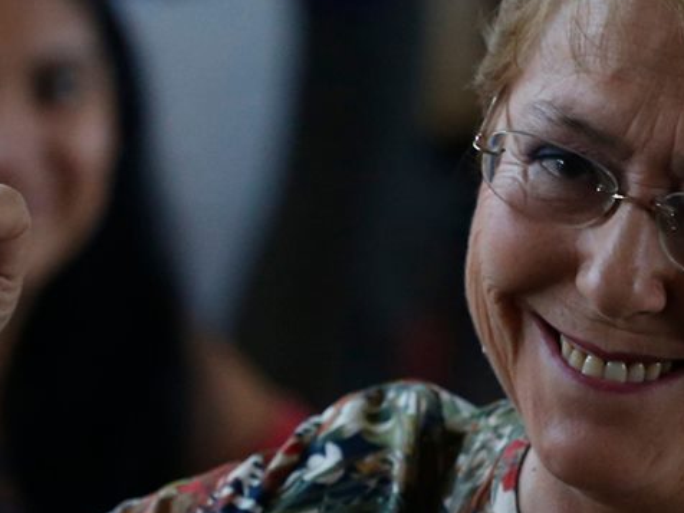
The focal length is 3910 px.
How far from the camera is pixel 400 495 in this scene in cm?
306

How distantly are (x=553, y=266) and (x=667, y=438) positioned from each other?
15 centimetres

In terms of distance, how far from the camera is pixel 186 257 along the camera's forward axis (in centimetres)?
718

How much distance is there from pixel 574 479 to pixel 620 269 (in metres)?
0.18

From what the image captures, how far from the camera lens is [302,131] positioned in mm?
7985

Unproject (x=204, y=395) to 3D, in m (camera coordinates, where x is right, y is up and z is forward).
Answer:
(-0.24, -0.24, 6.76)

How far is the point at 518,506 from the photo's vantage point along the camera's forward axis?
3007 millimetres

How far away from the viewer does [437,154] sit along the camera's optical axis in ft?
27.6

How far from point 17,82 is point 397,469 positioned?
125 inches

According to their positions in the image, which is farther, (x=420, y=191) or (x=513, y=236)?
(x=420, y=191)

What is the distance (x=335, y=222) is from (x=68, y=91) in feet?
6.30

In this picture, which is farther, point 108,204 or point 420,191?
point 420,191

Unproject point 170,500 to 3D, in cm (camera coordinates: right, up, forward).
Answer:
(-14, -20, 317)

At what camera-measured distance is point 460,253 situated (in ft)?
27.8

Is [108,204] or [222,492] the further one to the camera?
[108,204]

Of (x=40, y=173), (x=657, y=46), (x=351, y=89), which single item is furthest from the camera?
(x=351, y=89)

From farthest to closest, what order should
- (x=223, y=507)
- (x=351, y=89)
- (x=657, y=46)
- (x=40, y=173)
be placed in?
(x=351, y=89), (x=40, y=173), (x=223, y=507), (x=657, y=46)

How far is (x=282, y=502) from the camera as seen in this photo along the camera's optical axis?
3.10 meters

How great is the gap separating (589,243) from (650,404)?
0.39ft

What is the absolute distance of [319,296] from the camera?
8140 millimetres

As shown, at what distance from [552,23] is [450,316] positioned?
18.3ft

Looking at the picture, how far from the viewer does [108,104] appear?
644 centimetres

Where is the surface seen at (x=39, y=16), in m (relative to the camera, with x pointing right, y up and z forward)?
(-0.48, 0.38, 6.27)
